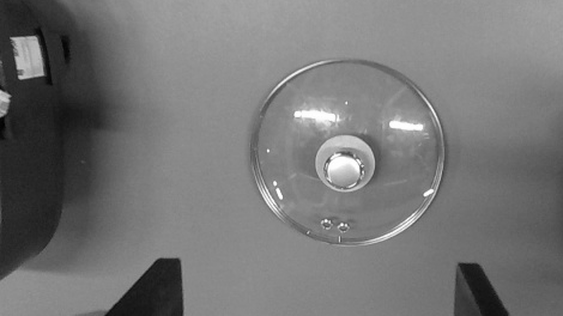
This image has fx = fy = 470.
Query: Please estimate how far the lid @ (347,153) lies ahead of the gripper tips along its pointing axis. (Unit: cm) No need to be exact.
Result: Roughly 36 centimeters.
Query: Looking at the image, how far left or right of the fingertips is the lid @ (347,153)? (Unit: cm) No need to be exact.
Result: For the lid @ (347,153): 1 centimeter right.
